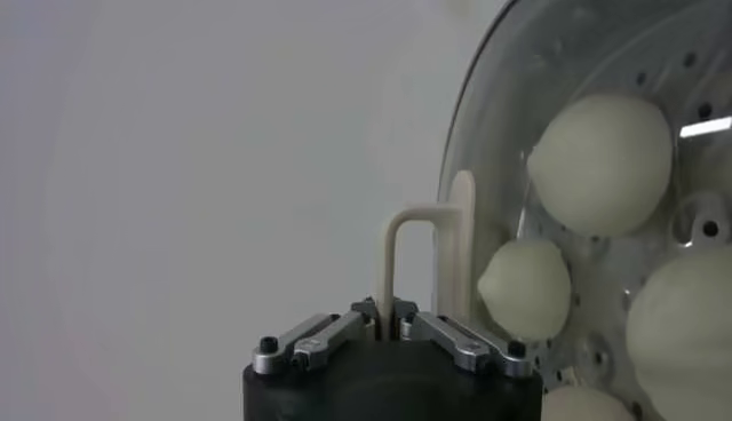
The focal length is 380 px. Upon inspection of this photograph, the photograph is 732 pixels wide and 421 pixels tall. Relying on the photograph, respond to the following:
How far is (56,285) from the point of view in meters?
0.483

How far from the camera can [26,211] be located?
1.557ft

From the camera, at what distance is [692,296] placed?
12.0cm

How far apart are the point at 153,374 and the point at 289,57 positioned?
456mm

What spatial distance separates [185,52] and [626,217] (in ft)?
1.682

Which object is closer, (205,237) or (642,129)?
(642,129)

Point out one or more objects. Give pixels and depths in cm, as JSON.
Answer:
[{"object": "cream handle", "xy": [415, 259], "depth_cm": 51.6}]

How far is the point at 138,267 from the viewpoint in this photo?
48.9 centimetres

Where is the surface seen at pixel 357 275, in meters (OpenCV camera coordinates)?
(-0.012, 0.079, 0.513)

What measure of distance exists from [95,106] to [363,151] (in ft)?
1.131

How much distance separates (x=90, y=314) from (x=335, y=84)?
0.439m

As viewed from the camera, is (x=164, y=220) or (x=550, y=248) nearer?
(x=550, y=248)

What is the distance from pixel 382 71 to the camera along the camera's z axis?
50.2 cm

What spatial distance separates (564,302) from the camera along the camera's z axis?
235mm

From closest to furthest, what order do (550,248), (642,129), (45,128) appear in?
(642,129)
(550,248)
(45,128)

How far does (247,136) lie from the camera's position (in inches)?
19.35

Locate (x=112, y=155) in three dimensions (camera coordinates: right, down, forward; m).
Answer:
(-0.324, -0.079, 0.479)

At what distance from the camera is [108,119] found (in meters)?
0.476
